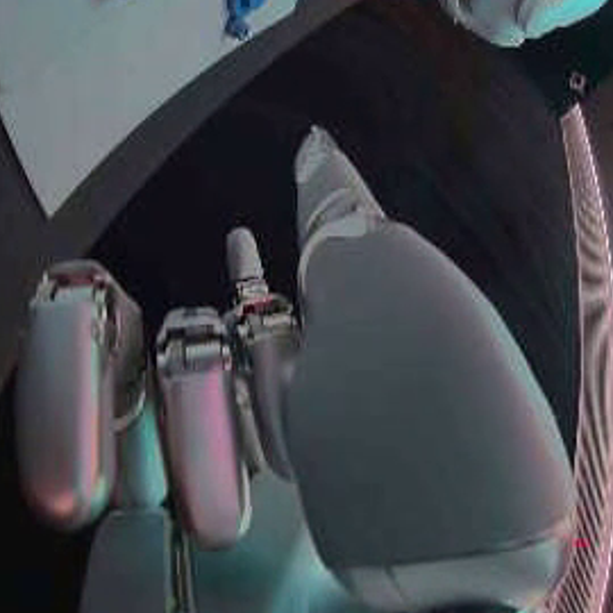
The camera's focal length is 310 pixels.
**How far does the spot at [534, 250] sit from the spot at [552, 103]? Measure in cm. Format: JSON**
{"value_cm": 199.8}

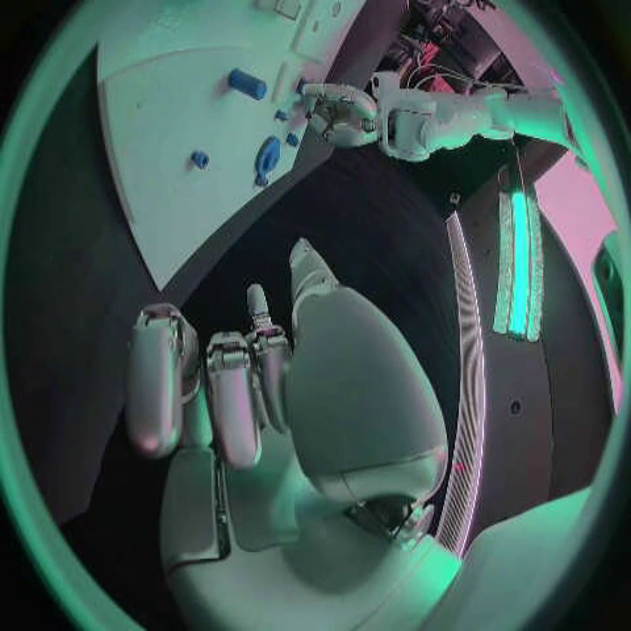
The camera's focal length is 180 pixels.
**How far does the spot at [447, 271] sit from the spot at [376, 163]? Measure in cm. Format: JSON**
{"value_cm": 132.3}

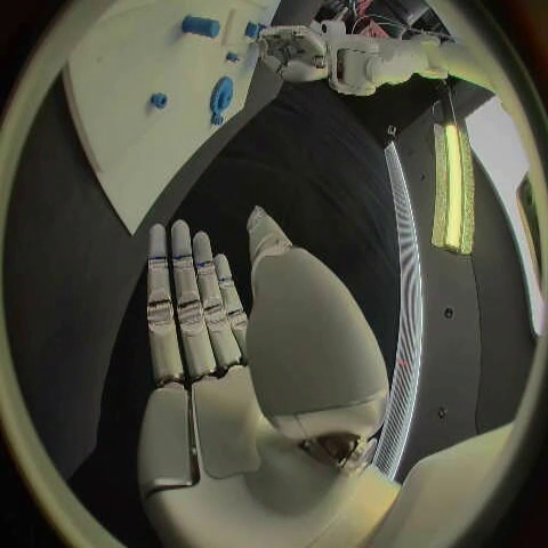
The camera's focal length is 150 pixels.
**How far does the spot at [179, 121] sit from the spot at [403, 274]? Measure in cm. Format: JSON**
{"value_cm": 185.2}

